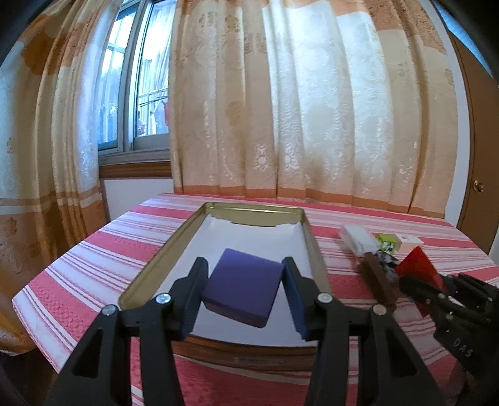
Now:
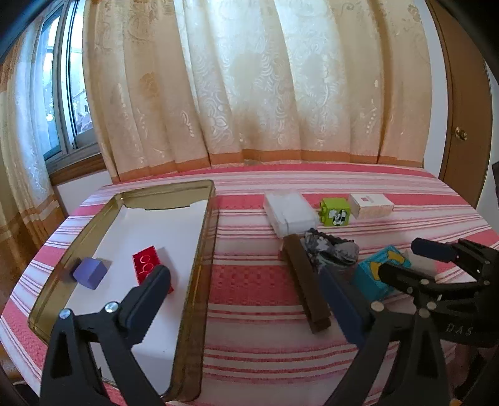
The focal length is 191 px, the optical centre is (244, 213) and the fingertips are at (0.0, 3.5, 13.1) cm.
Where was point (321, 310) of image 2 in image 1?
[392, 297]
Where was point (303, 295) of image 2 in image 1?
[381, 291]
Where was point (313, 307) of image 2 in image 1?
[389, 297]
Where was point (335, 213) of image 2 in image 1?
[386, 244]
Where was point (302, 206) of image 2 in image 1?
[368, 236]
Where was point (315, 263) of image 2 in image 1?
[384, 270]
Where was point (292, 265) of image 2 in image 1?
[372, 271]
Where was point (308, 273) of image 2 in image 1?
[382, 275]
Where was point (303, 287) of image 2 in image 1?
[382, 285]
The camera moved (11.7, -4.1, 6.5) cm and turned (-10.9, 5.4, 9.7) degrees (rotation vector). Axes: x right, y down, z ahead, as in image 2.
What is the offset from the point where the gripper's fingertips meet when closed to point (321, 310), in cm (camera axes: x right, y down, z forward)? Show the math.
Match in image 1: (392, 297)
Lens distortion: too large to triangulate
Depth ≈ 13.4 cm
Right of the camera ≈ 6.4 cm
Down from the camera ≈ 8.0 cm
From the fingertips = (right, down, depth) − fingertips = (6.4, 8.0, 13.4) − (0.0, 3.5, 13.1) = (6.4, 4.5, 0.3) cm
Between the fingers? no
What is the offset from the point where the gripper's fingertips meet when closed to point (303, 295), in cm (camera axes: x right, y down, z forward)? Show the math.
Match in image 1: (381, 291)
Lens distortion: too large to triangulate
Depth ≈ 16.0 cm
Right of the camera ≈ 5.5 cm
Down from the camera ≈ 7.6 cm
From the fingertips = (right, down, depth) − fingertips = (5.5, 7.6, 16.0) − (0.0, 3.5, 13.1) = (5.5, 4.1, 2.9) cm
Between the fingers? no
